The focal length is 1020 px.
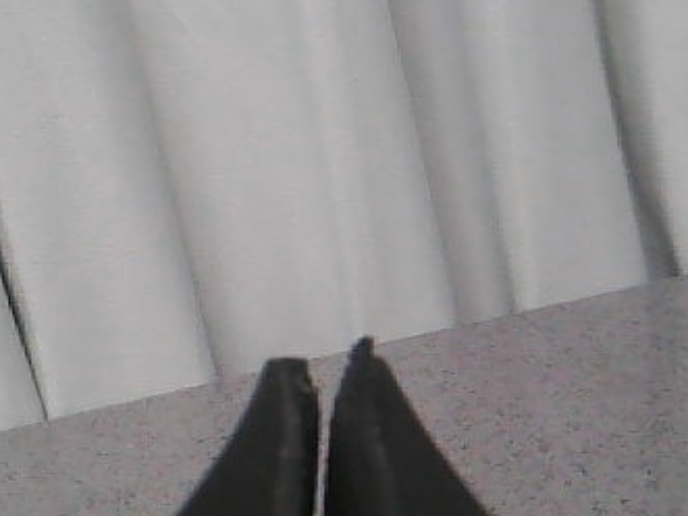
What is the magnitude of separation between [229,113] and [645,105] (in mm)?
269

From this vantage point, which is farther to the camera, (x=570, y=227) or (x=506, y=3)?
(x=570, y=227)

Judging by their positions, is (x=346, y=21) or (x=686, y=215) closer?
(x=346, y=21)

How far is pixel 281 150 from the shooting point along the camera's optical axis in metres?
0.636

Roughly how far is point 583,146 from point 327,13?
19.2 cm

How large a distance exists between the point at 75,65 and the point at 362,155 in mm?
176

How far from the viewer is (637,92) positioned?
664 millimetres

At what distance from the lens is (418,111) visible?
2.107 ft

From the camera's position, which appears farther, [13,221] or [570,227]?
[570,227]

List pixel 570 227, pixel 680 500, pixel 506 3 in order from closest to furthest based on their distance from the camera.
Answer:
pixel 680 500, pixel 506 3, pixel 570 227

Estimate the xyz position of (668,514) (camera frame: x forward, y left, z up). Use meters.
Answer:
(0.459, -0.138, -0.108)

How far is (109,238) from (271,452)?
21.02 inches

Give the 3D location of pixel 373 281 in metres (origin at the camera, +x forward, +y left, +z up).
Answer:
(0.646, -0.018, -0.015)

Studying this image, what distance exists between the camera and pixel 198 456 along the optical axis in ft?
1.856

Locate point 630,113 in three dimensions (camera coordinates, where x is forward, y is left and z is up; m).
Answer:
(0.674, -0.189, 0.095)

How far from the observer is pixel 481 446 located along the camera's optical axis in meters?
0.534

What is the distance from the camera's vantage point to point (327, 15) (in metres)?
0.586

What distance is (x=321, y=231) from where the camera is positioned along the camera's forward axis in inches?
25.45

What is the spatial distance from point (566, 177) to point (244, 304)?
22.2 cm

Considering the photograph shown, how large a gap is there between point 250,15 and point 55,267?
190 mm

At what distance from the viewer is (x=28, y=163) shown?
585mm

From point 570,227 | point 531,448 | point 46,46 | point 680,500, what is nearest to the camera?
point 680,500

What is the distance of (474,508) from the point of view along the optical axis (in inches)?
3.40
